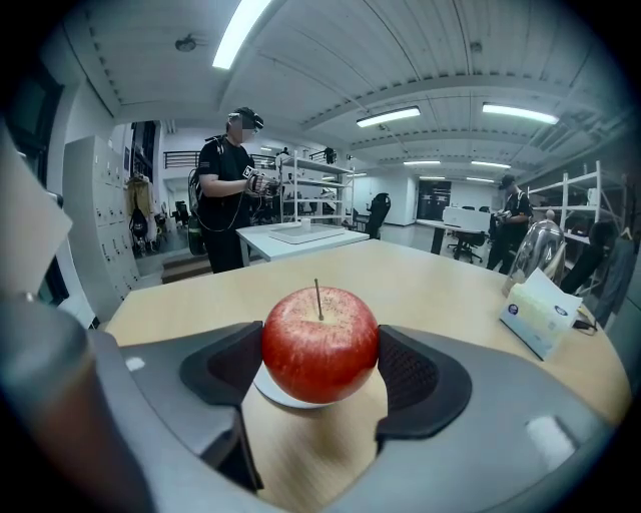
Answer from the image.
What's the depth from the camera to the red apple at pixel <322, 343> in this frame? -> Close to 0.066 m.
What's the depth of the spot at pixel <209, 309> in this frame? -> Close to 0.245 m.
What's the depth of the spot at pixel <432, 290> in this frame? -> Close to 0.304 m.
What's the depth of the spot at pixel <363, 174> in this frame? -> Close to 5.437 m.
